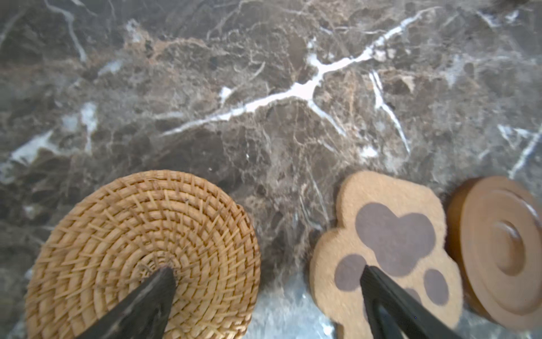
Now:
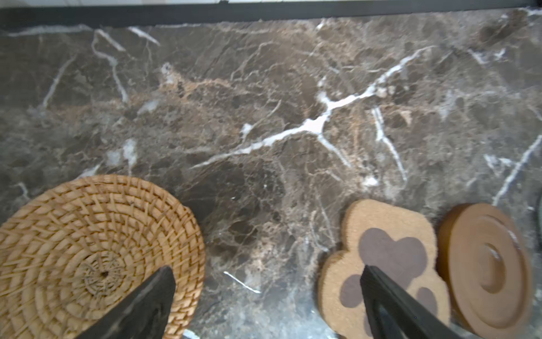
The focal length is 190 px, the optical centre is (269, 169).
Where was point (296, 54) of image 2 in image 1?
[282, 13]
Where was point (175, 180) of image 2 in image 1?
[142, 149]
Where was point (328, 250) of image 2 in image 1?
[321, 228]
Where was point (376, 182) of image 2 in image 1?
[375, 153]
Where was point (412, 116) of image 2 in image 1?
[415, 82]
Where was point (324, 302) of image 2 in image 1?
[317, 285]
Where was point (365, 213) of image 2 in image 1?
[363, 186]
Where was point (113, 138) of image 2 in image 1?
[69, 101]
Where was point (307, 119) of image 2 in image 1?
[296, 84]
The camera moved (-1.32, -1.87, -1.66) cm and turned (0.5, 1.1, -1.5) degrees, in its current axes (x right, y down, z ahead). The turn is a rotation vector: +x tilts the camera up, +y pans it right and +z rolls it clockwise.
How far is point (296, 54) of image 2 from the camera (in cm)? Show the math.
Same point in image 1: (282, 13)
Lens distortion: small, but non-square pixels can throw off triangulation
Estimated depth ≈ 16.6 cm
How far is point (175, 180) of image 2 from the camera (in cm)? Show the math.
Same point in image 1: (142, 149)
Lens distortion: small
Corrected for the turn = (142, 149) rotated by (-0.5, -1.1, 1.5) degrees = (137, 147)
Shift in x = 137 - 175 = -38 px
Pixels from centre = 137 - 269 = -132 px
Depth = (focal length · move right - pixels from centre · move ahead) / shift = (190 · (-1.32) - (-132) · (-1.66)) / (-38) = (-250.8 - 219.12) / (-38) = -469.92 / (-38) = 12.4 cm
